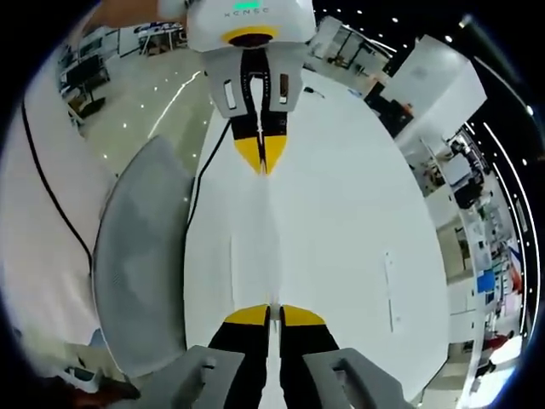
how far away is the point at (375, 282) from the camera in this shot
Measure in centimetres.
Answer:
45.2 cm.
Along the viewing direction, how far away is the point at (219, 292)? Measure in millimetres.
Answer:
330 mm.
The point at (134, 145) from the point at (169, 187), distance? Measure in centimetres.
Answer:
186.9 cm.
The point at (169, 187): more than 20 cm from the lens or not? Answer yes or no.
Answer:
Yes.
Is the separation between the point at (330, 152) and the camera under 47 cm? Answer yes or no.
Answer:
No.
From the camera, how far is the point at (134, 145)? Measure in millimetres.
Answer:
1446 mm.
